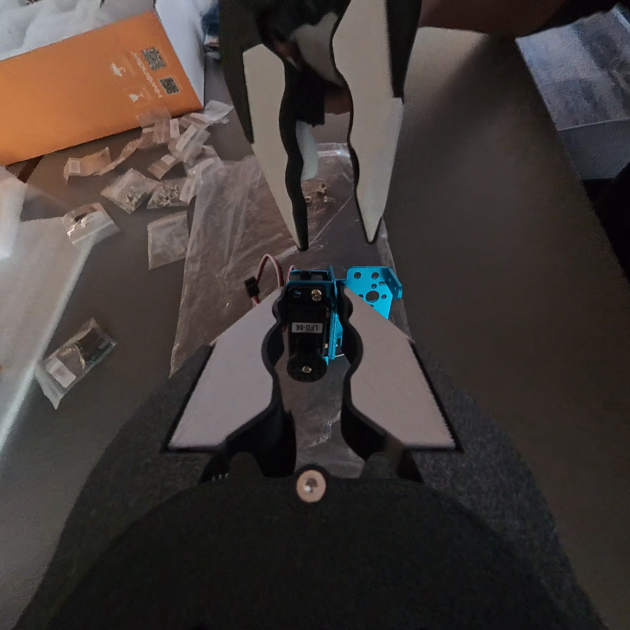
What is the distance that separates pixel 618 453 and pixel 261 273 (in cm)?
24.3

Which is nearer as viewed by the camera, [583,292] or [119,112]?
[583,292]

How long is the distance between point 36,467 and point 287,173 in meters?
0.258

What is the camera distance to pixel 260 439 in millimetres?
70

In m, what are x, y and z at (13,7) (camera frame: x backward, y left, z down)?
(-0.387, 0.442, -0.451)

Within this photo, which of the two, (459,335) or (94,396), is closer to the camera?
(459,335)

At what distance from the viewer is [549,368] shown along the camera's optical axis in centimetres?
16.0

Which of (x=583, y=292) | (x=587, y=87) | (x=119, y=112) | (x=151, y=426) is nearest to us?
(x=151, y=426)

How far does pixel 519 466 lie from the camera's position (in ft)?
0.193

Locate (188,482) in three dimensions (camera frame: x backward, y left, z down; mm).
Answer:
(-55, 27, 35)

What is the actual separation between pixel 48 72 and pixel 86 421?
1.169ft

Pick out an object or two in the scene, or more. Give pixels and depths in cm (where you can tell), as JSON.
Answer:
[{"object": "dark tabletop", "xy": [477, 272], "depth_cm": 19.1}, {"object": "orange cardboard box", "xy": [85, 85], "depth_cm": 28.8}, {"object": "clear plastic bag", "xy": [235, 218]}, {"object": "small black servo motor", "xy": [305, 327], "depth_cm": 13.1}, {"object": "blue anodised metal bracket", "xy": [373, 289], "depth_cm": 15.7}]

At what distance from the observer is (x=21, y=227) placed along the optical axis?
285 mm

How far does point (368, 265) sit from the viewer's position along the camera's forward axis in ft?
0.677

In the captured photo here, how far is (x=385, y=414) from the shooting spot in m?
0.070

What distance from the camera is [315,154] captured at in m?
0.187

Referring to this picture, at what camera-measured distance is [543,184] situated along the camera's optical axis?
212 mm
